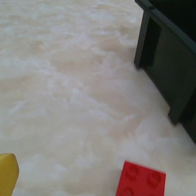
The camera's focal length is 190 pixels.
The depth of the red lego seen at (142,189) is 5.0 in.
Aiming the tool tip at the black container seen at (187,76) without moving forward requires 2.6 in right and 0.7 in up.
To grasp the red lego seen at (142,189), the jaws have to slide right.
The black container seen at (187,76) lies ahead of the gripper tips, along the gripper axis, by 3.2 in.
